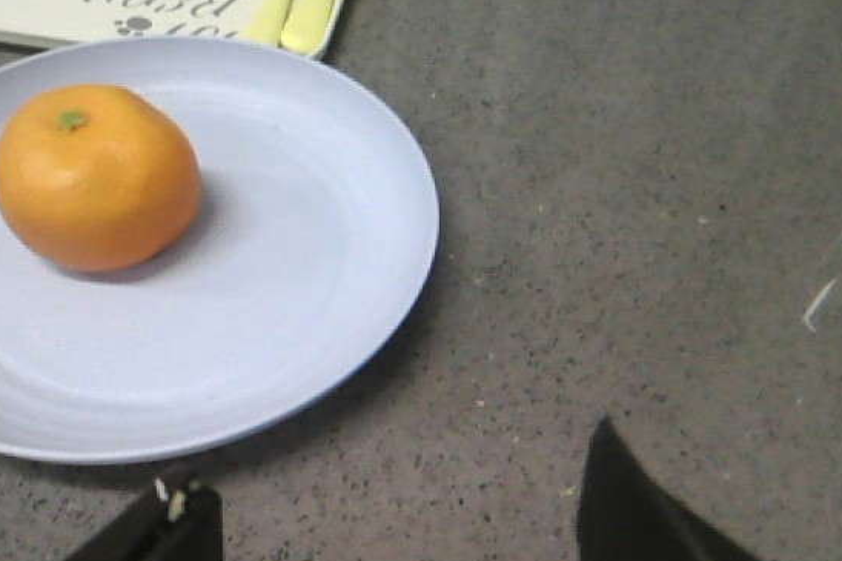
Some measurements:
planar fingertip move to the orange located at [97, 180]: left 4.1 inches and up 0.7 inches
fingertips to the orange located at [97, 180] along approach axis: 6.7 inches
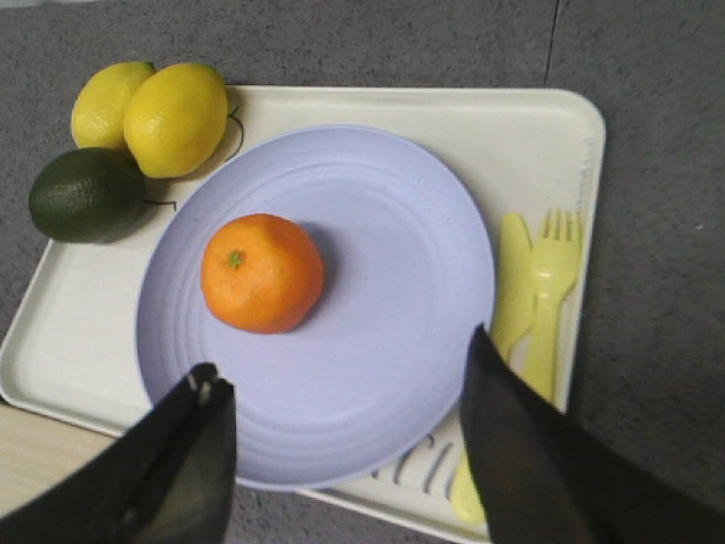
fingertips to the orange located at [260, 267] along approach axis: 7.8 inches
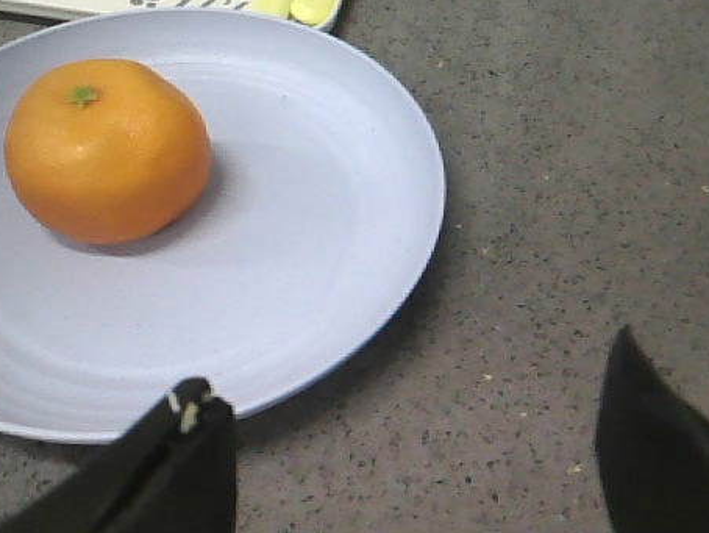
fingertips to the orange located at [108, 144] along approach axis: 6.8 inches
